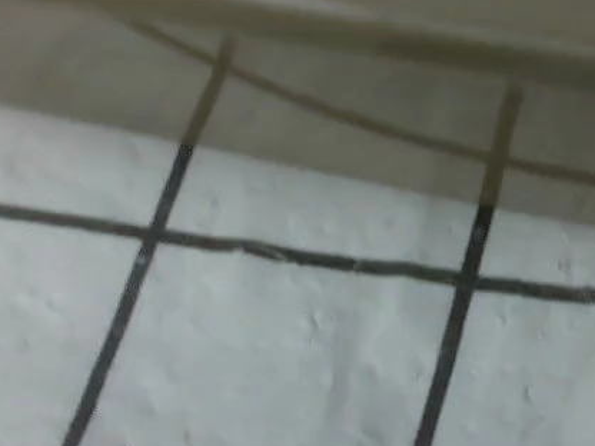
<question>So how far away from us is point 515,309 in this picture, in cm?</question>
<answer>roughly 17.5 centimeters</answer>
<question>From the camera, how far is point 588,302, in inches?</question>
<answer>roughly 6.8 inches</answer>
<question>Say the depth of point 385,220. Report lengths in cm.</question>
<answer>roughly 18.8 centimeters</answer>
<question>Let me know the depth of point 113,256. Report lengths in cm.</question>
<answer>roughly 19.7 centimeters</answer>
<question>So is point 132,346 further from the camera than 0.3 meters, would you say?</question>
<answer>no</answer>
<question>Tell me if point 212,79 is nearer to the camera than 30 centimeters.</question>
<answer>yes</answer>
